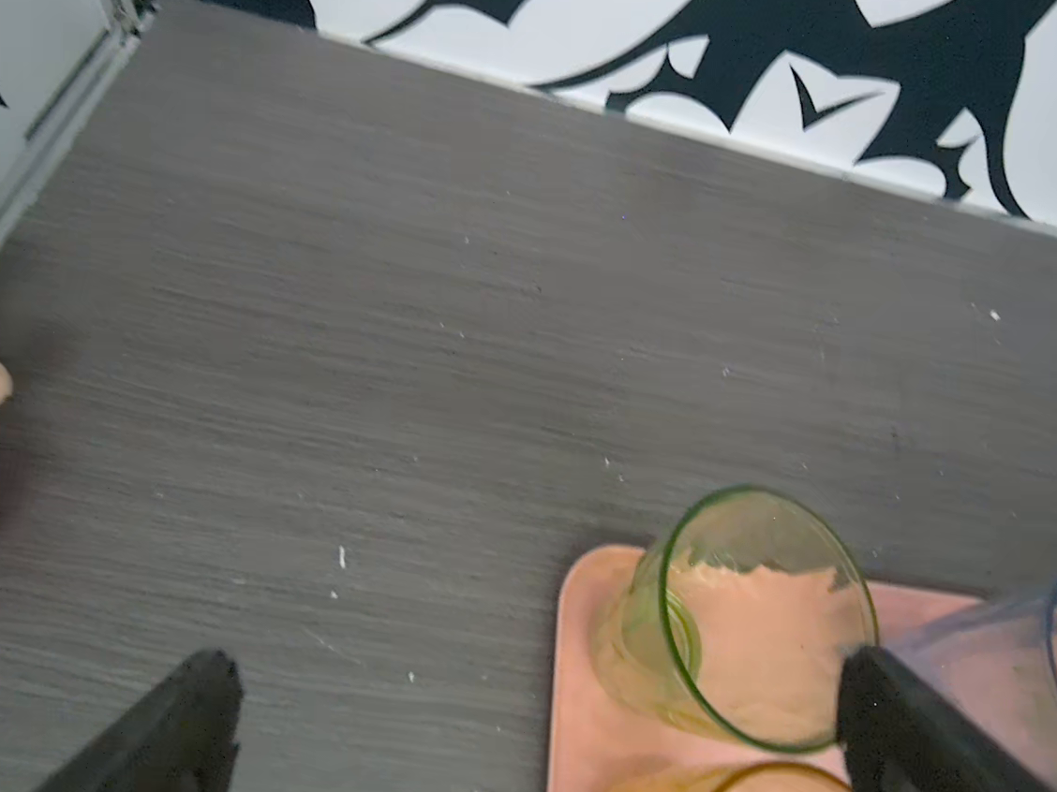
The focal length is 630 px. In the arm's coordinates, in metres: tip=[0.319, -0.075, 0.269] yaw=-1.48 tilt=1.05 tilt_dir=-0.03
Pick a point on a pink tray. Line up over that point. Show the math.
Pink tray: at (607, 741)
Where the gripper would land: (420, 743)
Error right in the image ≈ 0.093 m
Error up in the image ≈ 0.000 m
Image right, in the arm's axes = (cos(yaw), sin(yaw)) = (cos(-1.48), sin(-1.48)) = (0.091, -0.996)
Image up, in the arm's axes = (-sin(yaw), cos(yaw)) = (0.996, 0.091)
Move = error right × image right + error up × image up = 0.093 × (0.091, -0.996) + 0.000 × (0.996, 0.091) = (0.008, -0.093) m
New position = tip + move = (0.319, -0.075) + (0.008, -0.093) = (0.327, -0.168) m
Distance to move = √(0.008² + (-0.093)²) = 0.093 m
Lined up to begin with (within 0.02 m)? 0.093 ≥ 0.02, so no
